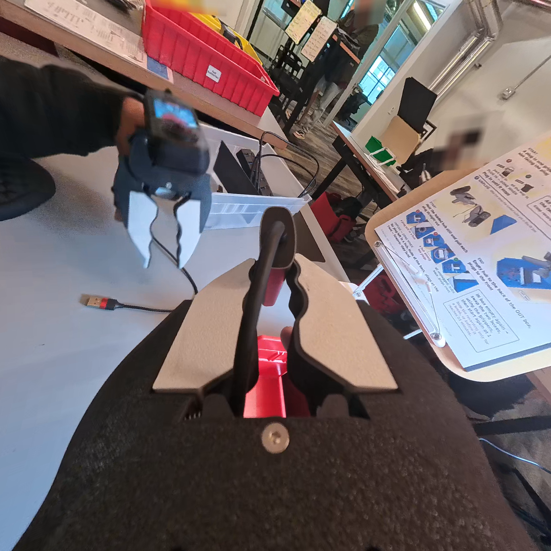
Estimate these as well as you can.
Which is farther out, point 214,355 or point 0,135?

point 0,135

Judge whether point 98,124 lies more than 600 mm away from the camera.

no

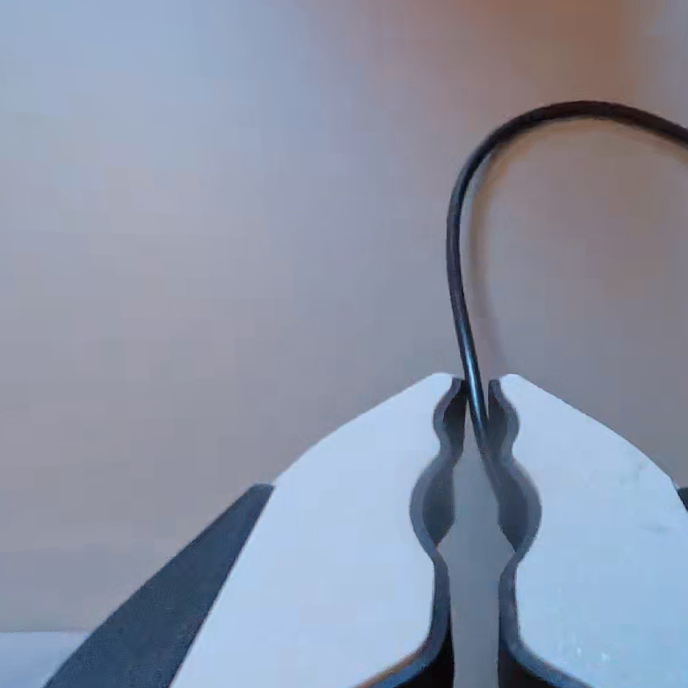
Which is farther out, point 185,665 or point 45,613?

point 45,613

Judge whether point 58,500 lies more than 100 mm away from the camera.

yes

